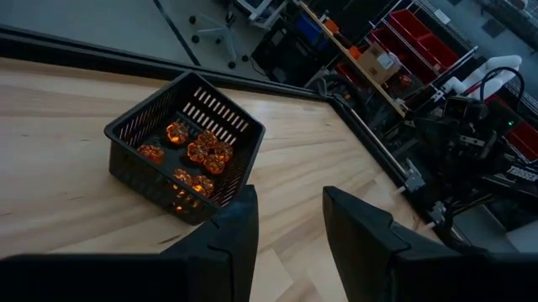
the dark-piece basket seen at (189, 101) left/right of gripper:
left
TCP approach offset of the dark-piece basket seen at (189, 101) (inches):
9.1
